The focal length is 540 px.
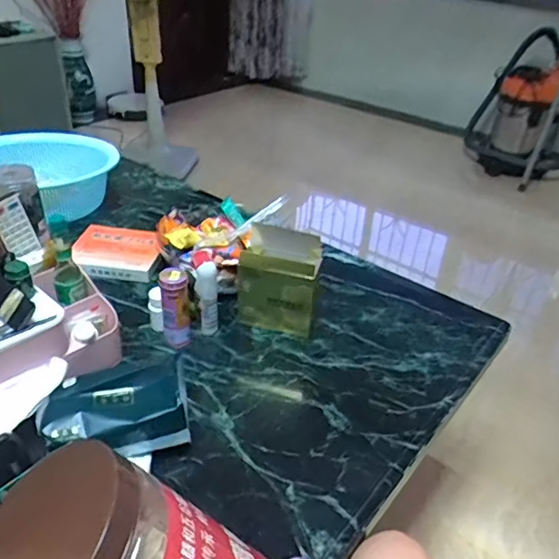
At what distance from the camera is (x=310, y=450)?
66.5 cm

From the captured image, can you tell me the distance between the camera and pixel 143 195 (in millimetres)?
1233

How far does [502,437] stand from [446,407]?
75.2 cm

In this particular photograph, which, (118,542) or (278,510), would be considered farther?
(278,510)

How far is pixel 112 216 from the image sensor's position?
118.7cm

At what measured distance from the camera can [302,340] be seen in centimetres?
83.6

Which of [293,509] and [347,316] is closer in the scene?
[293,509]

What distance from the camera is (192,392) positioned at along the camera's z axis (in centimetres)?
73.3

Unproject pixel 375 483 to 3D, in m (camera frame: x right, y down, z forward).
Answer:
(0.112, 0.238, 0.634)

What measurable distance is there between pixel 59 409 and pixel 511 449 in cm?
109.3

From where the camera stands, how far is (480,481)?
47.31 inches

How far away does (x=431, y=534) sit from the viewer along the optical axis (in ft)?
3.582

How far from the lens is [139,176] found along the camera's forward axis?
4.304 feet

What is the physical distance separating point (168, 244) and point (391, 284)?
39.9cm

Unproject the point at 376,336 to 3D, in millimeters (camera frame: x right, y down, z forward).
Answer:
(152, 89, 850)

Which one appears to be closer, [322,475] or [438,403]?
[322,475]

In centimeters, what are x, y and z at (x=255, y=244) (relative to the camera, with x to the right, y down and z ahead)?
(-3.8, -5.4, 83.8)

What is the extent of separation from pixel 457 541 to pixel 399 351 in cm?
51.9

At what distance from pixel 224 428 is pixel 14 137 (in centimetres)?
76.9

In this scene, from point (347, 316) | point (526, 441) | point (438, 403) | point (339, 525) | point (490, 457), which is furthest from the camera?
point (526, 441)

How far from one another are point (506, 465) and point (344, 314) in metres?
0.649

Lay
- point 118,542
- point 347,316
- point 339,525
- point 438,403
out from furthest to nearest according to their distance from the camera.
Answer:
point 347,316, point 438,403, point 339,525, point 118,542

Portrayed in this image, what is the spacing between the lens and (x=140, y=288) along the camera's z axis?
3.033 ft
